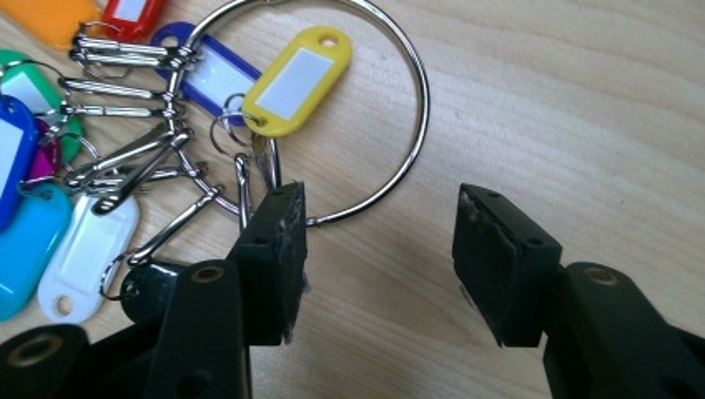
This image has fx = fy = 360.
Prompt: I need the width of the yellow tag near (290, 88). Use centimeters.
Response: 2.2 cm

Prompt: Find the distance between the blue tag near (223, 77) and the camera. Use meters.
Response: 0.125 m

